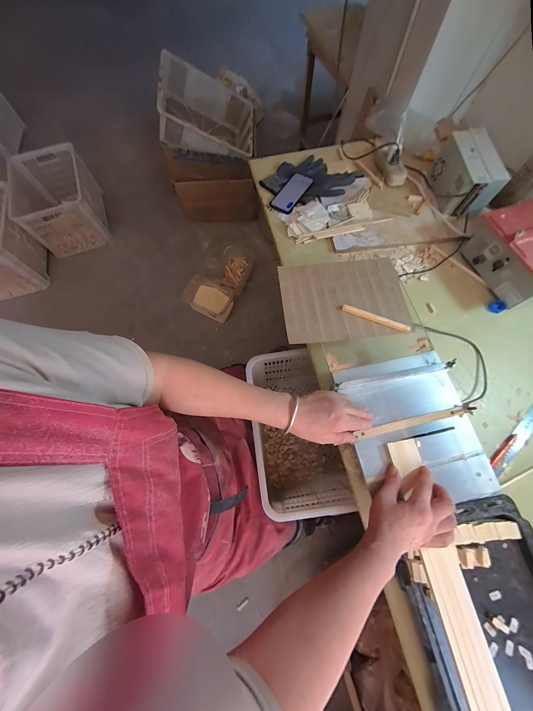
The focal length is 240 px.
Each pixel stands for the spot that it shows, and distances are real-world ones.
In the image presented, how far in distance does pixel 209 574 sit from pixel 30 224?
201.4 cm

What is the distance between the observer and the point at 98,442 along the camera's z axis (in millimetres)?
206

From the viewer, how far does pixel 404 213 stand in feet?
2.387

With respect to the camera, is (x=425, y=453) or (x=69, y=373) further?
(x=425, y=453)

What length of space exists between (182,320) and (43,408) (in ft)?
4.244

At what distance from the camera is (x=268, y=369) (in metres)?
0.795

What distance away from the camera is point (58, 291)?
55.52 inches

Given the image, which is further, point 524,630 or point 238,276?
point 238,276

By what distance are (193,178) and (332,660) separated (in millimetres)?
1839

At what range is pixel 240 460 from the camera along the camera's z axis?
1.818ft

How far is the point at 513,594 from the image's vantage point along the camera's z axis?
1.434 ft

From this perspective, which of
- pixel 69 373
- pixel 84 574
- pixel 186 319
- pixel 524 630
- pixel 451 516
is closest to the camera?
pixel 84 574

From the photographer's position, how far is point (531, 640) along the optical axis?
0.419 metres

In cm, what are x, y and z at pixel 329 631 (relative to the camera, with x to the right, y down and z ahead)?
(7.1, 31.0, 26.7)

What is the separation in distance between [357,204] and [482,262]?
38.4 centimetres

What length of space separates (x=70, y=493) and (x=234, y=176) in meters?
1.642

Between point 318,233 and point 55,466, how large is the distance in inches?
29.64

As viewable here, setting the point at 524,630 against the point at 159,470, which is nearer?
the point at 159,470

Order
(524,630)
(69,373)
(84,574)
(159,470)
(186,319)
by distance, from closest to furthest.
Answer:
(84,574) → (69,373) → (159,470) → (524,630) → (186,319)

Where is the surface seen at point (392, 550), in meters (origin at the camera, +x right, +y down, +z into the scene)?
(0.179, 0.276, 0.336)

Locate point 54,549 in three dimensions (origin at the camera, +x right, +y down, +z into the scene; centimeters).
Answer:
(-14.1, 12.9, 15.7)

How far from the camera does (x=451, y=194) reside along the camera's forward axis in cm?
68.8

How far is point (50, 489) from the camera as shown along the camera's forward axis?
170mm
